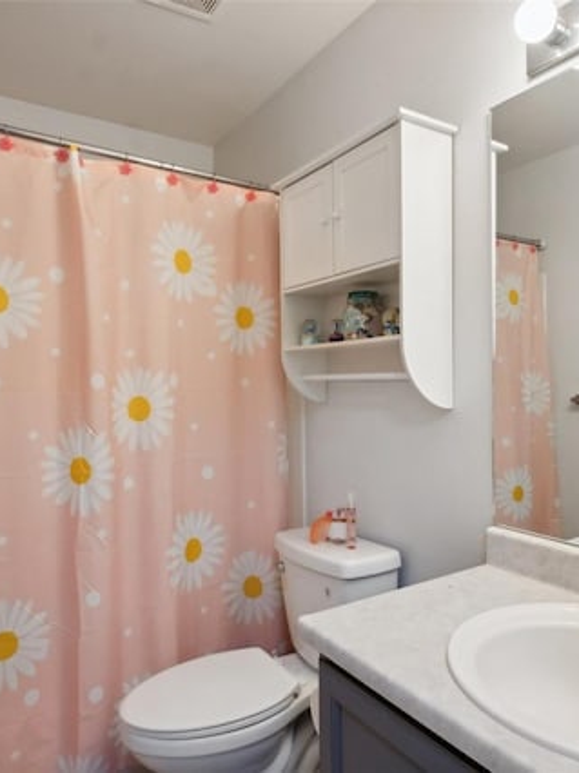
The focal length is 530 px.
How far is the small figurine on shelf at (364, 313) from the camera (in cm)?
155.8
